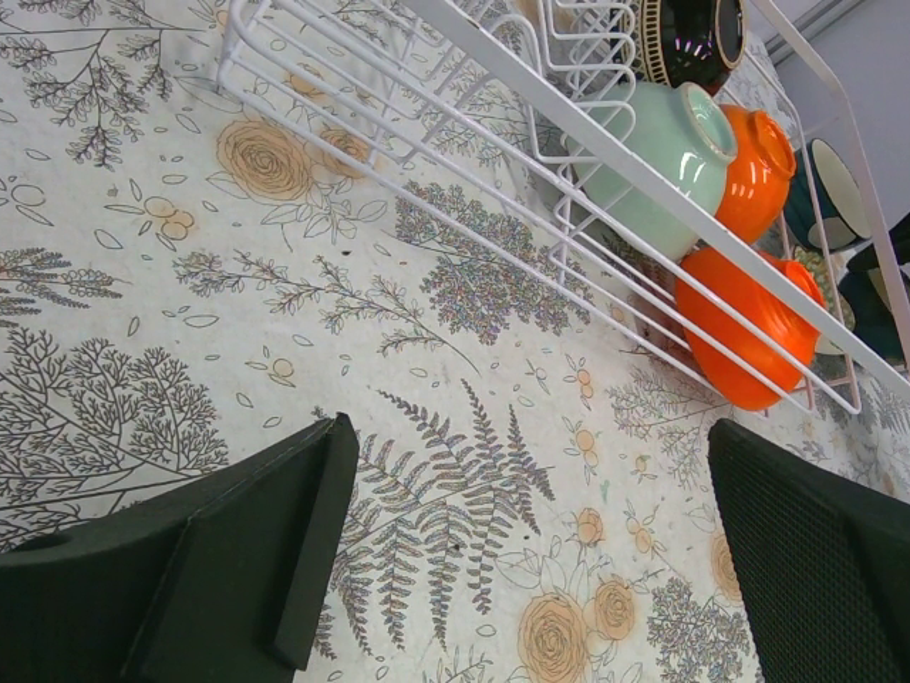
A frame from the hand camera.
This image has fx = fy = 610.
The forward distance from the fingertips along the approach axis to the orange bowl at (795, 345) is 16 centimetres.
With respect to the gripper tips, the lateral displacement of the dark bowl at (690, 32) is 10 centimetres to the right.
The remaining forward travel before the fingers are even with the dark bowl at (690, 32) is 32 centimetres.
Compared with the jaws, the orange bowl at (795, 345) is off to the right.
